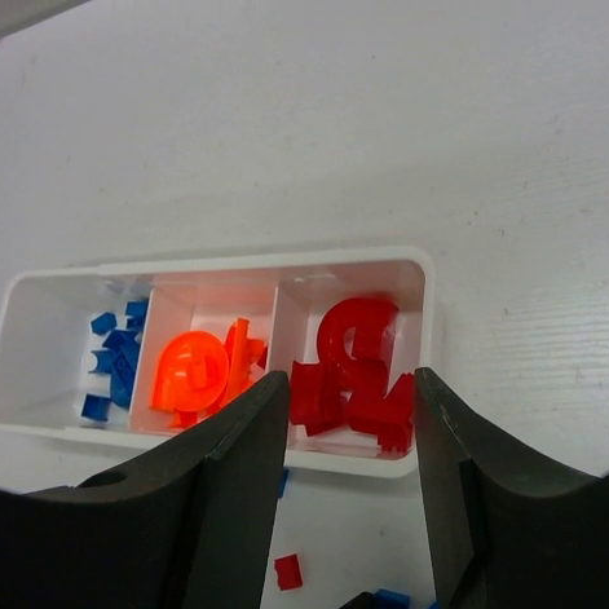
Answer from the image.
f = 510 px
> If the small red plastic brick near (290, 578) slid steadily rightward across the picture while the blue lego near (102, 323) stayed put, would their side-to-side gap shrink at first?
No
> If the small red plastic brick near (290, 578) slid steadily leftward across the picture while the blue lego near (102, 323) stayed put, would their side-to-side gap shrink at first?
Yes
